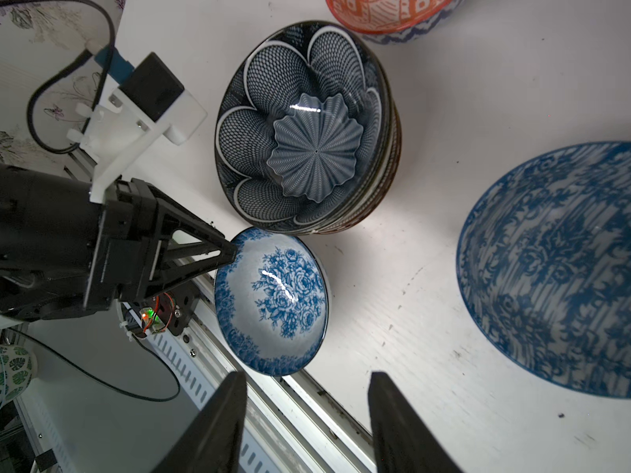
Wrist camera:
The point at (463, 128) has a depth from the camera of 210 mm.
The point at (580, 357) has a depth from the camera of 156 mm.
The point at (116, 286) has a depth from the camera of 157 mm.
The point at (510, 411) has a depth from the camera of 200 mm.
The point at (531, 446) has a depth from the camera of 195 mm.
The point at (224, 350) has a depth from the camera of 319 mm.
